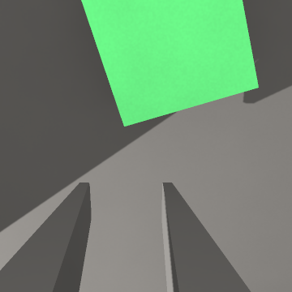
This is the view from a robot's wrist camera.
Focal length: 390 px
- What distance is the spot at pixel [159, 162] from the camera at in centimetres?
- approximately 13.8 centimeters
- What distance is the block at [171, 53] from the camera at in centimetres?
- approximately 10.3 centimeters
- What distance is the spot at pixel [161, 88] from the camera at in centimetres?
- approximately 10.7 centimeters
- What distance is the spot at pixel [48, 132] from the camera at in centimetres?
- approximately 13.2 centimeters
- What distance is the spot at pixel [215, 79] from the camera at in centimetres?
- approximately 10.7 centimeters
- What distance is the spot at pixel [156, 48] from the camera at in centimetres?
- approximately 10.3 centimeters
- Can you tell how far the spot at pixel [180, 170] is from the camera in centimetres?
- approximately 13.9 centimeters
- How far back from the lens is the spot at pixel [3, 223] in centimetres?
- approximately 14.6 centimeters
